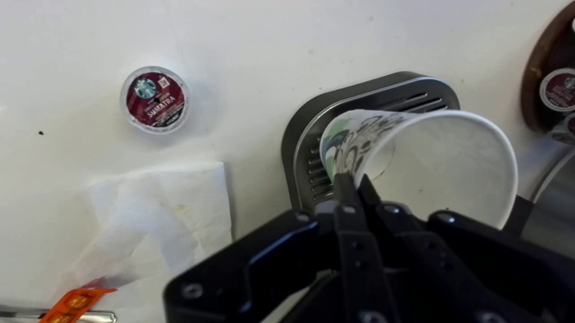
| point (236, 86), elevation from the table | 0.000m |
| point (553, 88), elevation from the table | 0.041m |
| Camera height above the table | 0.303m |
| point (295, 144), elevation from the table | 0.034m |
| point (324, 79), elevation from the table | 0.000m |
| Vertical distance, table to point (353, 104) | 0.039m |
